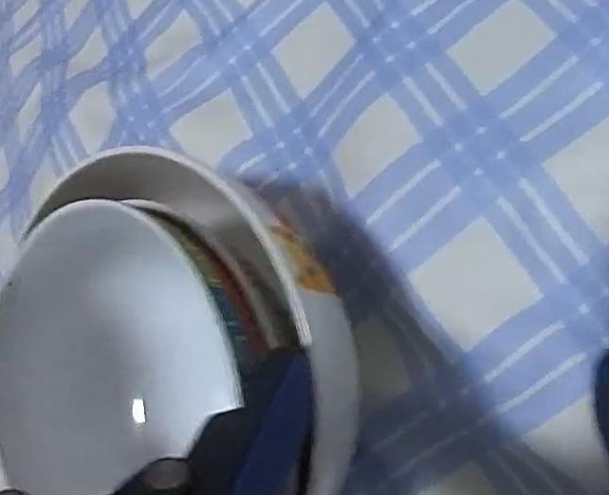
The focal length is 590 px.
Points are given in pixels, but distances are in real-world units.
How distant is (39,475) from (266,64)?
16.7 cm

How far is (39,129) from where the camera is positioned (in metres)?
0.294

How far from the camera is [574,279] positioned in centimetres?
14.0

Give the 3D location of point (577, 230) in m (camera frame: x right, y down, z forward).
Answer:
(0.071, -0.004, 0.141)

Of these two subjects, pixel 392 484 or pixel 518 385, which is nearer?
pixel 518 385

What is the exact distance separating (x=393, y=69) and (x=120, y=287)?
0.355 ft

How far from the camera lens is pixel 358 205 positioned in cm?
18.1

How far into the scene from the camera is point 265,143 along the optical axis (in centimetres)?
20.7

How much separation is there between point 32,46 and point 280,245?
29.1 centimetres

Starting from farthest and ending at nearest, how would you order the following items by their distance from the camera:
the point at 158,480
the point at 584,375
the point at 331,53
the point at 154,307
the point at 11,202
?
the point at 11,202
the point at 331,53
the point at 154,307
the point at 584,375
the point at 158,480

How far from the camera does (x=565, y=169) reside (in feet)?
0.474

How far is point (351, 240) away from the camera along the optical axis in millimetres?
180

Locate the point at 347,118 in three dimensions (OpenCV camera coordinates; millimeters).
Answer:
(13, -42, 188)

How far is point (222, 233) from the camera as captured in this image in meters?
0.154

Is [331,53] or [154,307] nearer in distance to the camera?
[154,307]

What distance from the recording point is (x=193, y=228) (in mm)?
148

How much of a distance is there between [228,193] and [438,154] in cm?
6.4

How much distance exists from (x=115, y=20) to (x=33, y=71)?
0.255 ft

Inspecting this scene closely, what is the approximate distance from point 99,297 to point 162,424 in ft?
0.136

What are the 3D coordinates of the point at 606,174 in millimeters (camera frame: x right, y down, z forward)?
(79, -19, 138)

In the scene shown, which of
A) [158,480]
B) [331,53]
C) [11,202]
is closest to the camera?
[158,480]

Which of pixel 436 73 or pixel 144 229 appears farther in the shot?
pixel 436 73

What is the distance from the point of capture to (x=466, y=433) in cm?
15.4
